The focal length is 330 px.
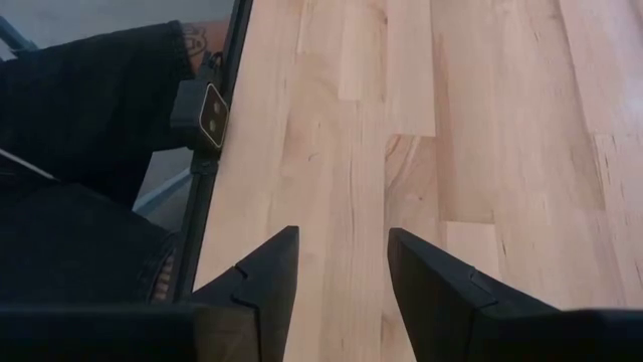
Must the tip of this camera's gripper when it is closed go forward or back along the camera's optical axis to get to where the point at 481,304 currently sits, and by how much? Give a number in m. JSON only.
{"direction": "back", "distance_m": 0.048}

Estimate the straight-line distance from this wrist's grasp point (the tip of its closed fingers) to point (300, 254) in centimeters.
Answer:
16.5

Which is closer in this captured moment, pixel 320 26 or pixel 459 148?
pixel 459 148

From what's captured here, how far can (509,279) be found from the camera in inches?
10.07

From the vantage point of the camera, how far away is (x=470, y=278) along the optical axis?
7.0cm

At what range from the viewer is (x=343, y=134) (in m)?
0.305

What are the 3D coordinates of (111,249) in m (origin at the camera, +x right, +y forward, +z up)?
(-0.262, 0.408, -0.084)

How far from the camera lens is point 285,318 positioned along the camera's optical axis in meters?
0.085

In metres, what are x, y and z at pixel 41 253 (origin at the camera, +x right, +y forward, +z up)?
(-0.350, 0.407, -0.089)

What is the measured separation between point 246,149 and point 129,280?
0.777 feet

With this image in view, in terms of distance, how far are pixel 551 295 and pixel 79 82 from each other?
645 mm

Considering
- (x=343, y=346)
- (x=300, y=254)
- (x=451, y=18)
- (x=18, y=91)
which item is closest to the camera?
(x=343, y=346)

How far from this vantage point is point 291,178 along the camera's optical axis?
29.1 cm

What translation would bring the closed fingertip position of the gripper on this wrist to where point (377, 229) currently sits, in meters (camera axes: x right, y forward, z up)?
(0.038, 0.164, -0.020)

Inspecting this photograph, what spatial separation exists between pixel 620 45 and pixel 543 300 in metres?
0.278

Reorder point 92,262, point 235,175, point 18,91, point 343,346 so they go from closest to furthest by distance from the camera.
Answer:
1. point 343,346
2. point 235,175
3. point 92,262
4. point 18,91

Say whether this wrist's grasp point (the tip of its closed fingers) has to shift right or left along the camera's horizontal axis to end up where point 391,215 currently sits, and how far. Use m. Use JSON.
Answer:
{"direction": "right", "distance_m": 0.050}

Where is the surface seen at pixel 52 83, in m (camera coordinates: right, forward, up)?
(-0.404, 0.490, 0.150)

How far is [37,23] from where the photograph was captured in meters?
1.456

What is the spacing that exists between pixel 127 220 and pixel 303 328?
1.035 feet

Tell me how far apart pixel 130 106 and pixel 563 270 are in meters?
0.584

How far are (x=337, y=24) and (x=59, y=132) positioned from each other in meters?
0.442

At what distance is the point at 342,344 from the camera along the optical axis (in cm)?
24.3

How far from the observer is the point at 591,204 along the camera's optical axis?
27.5cm

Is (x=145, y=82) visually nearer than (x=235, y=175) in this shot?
No

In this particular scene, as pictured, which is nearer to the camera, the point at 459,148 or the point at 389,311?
the point at 389,311

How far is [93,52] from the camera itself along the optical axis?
50.6 cm
